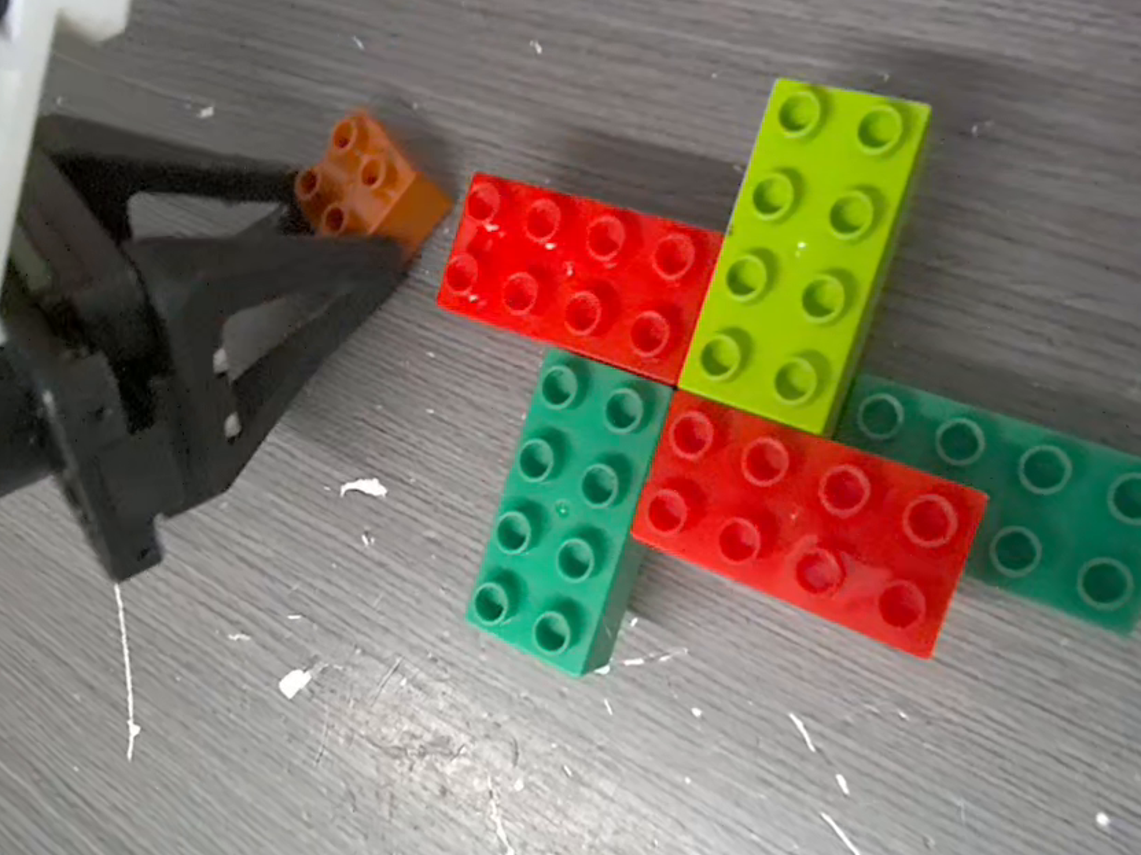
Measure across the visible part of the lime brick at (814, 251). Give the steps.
Physical size: about 3.2 cm
Endpoints: (729, 225), (883, 273)
Apparent size = sqrt((883 - 729)^2 + (273 - 225)^2) = 161 px
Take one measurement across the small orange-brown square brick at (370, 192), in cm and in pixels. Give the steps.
Physical size: about 3.6 cm
Endpoints: (323, 156), (427, 237)
Apparent size = sqrt((427 - 323)^2 + (237 - 156)^2) = 132 px
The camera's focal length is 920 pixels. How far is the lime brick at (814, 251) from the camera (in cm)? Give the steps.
Distance from the camera = focal length * physical size / apparent size = 920 * 3.2 / 161 = 18.3 cm
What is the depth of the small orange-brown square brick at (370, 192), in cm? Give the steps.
Distance from the camera = focal length * physical size / apparent size = 920 * 3.6 / 132 = 25.1 cm
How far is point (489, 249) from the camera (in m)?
0.22
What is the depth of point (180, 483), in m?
0.22
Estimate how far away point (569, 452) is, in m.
0.20
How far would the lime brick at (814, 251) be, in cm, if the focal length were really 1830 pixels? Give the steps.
Distance from the camera = focal length * physical size / apparent size = 1830 * 3.2 / 161 = 36.4 cm
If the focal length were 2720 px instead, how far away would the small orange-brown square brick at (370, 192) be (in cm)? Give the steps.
Distance from the camera = focal length * physical size / apparent size = 2720 * 3.6 / 132 = 74.2 cm
